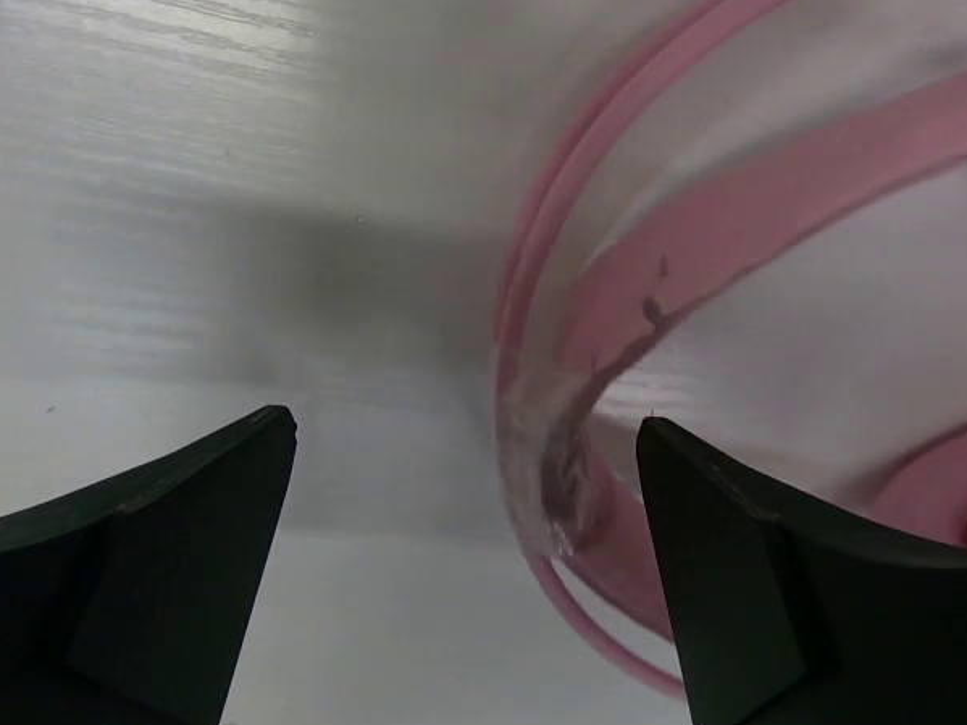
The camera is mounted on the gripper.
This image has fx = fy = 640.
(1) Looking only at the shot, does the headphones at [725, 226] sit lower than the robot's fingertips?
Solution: No.
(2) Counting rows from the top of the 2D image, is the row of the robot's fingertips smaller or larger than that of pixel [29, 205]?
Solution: Larger.
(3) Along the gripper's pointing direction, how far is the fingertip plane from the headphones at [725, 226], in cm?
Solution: Around 4.5 centimetres.
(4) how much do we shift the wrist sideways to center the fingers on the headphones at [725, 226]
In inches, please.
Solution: Right by 2.6 inches.
